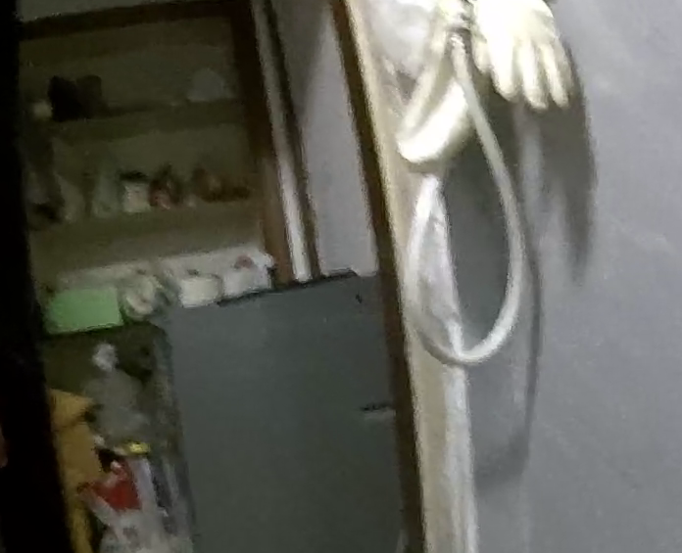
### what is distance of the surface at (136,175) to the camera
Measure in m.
2.053 meters

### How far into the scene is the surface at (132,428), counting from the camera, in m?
1.637 meters

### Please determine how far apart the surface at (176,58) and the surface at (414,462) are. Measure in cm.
184.5 centimeters

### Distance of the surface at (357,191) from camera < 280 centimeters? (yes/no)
Yes

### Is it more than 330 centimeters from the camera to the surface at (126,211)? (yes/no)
No

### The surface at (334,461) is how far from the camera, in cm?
116.9 centimeters

